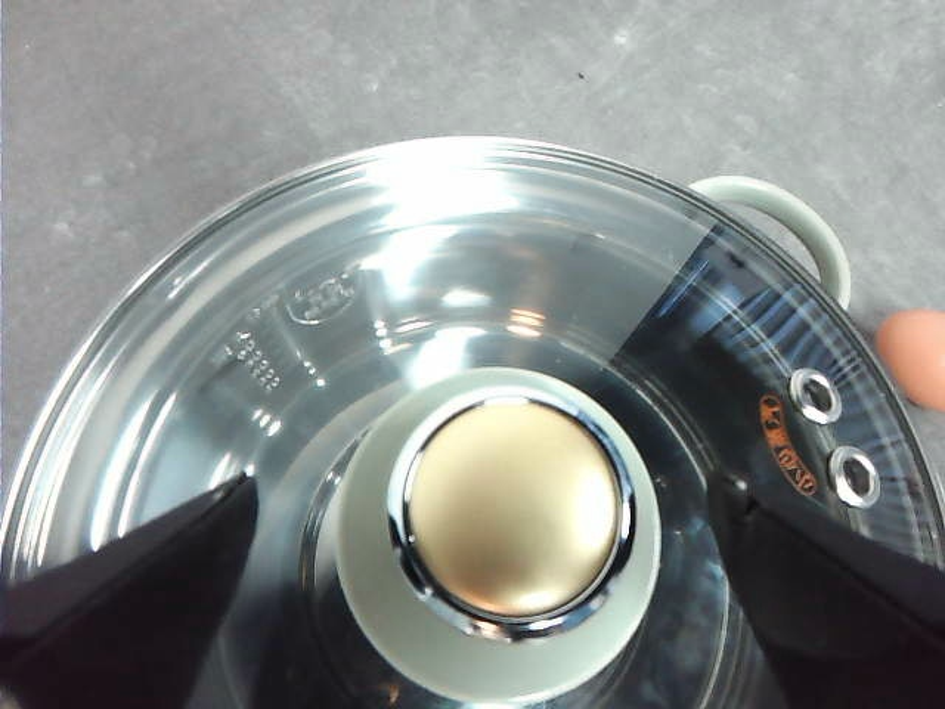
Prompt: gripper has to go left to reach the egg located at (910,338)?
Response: no

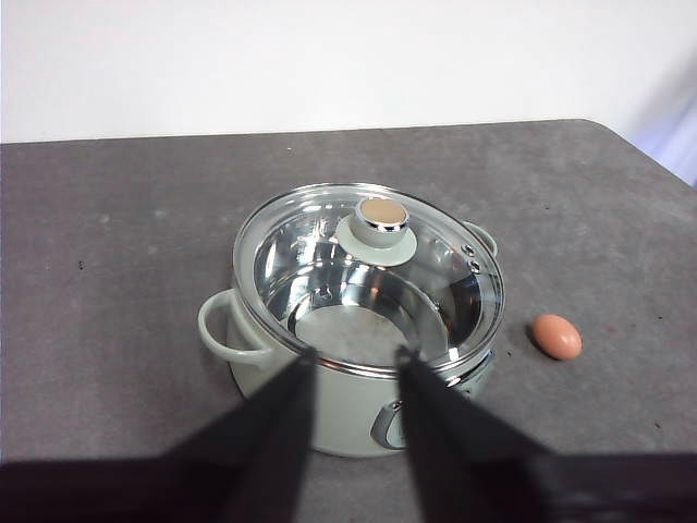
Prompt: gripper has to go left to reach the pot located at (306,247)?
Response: yes

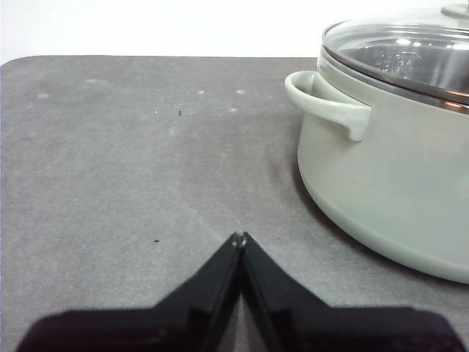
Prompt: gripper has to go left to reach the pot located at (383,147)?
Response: no

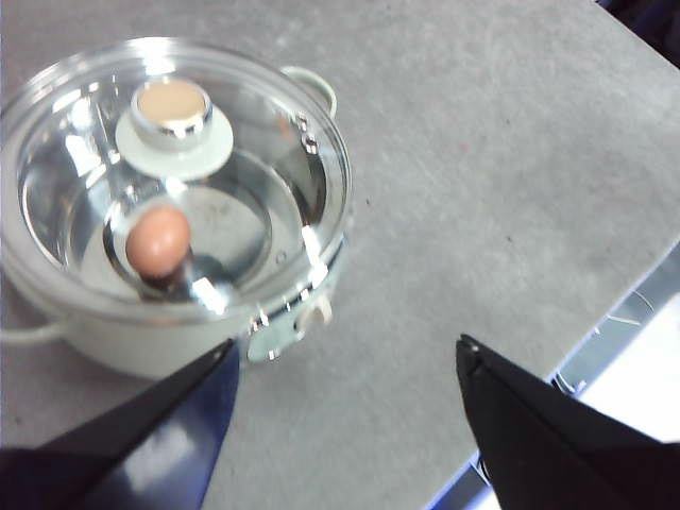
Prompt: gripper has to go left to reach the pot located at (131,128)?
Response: yes

